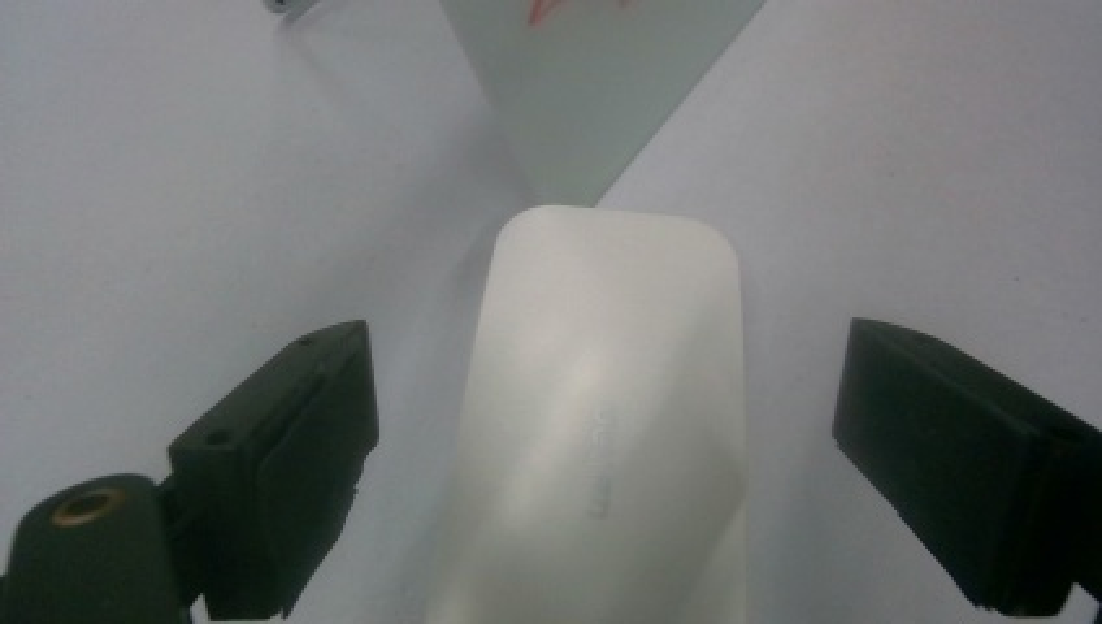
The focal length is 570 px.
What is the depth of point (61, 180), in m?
0.186
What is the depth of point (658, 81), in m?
0.178
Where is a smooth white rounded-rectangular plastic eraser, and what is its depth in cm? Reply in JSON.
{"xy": [593, 529], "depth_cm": 11.4}
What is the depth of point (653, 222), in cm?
14.7
